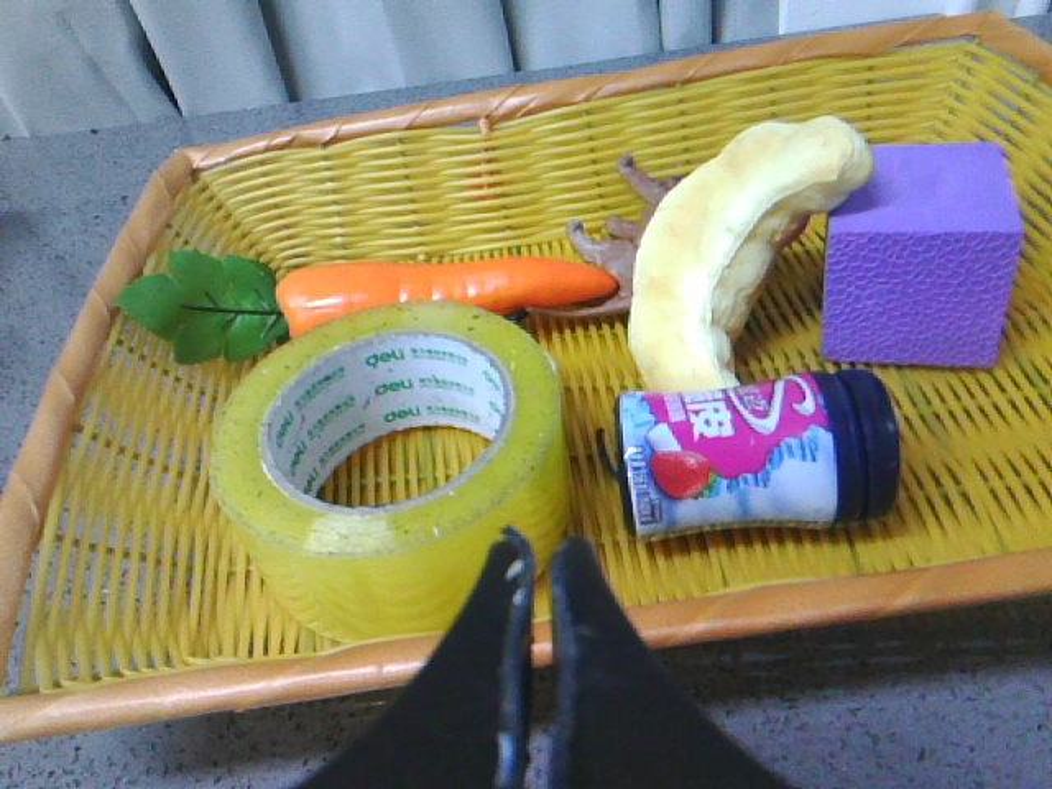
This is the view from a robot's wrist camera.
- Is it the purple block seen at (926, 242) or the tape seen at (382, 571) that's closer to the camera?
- the tape
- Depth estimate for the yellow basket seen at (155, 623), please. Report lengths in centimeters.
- about 25.1 cm
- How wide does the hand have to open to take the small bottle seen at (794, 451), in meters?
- about 0.042 m
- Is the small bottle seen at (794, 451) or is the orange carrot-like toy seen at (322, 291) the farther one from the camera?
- the orange carrot-like toy
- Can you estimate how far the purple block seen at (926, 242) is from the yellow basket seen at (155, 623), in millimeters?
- about 277 mm
